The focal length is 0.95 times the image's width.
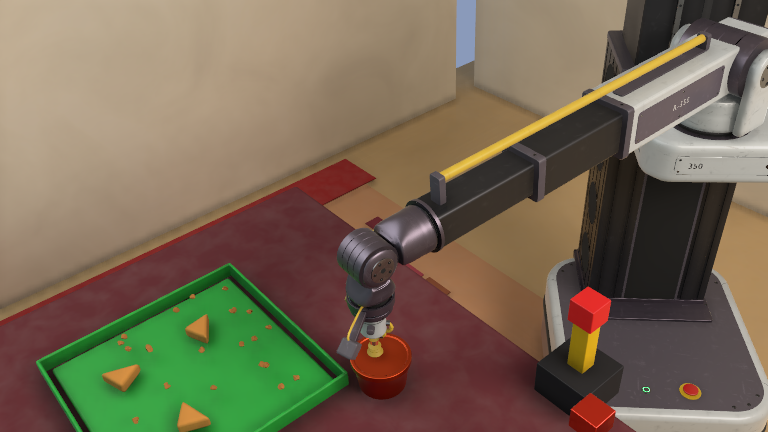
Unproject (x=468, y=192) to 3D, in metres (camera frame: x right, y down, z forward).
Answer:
(0.122, -0.034, 1.059)

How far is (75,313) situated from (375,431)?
1.984ft

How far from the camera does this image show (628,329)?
185.4 cm

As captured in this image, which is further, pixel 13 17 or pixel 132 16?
pixel 132 16

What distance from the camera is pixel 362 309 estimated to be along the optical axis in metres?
1.027

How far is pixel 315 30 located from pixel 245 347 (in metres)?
1.775

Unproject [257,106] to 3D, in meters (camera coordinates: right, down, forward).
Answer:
(-0.467, -0.404, 2.714)

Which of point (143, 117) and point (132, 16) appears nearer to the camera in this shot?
point (132, 16)

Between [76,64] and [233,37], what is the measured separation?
53.6 cm

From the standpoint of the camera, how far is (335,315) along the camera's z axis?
1276mm

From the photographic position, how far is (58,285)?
2486 mm

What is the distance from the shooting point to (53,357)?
119.4 cm

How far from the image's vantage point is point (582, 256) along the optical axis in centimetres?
201.2

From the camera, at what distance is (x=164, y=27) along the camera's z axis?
2.345 metres

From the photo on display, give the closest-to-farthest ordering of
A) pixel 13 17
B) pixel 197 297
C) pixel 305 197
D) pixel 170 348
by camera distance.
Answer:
pixel 170 348 < pixel 197 297 < pixel 305 197 < pixel 13 17

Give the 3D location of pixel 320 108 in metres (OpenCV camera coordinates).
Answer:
(-0.252, -0.426, 2.915)

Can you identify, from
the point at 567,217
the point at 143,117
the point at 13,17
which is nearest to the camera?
the point at 13,17

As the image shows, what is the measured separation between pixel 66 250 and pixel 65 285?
0.121m

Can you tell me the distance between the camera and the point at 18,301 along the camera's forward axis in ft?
7.975

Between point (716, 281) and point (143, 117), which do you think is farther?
point (143, 117)

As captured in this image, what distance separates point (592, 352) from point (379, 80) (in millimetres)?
2164

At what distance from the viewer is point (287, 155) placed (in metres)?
2.911

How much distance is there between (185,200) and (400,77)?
3.459 feet
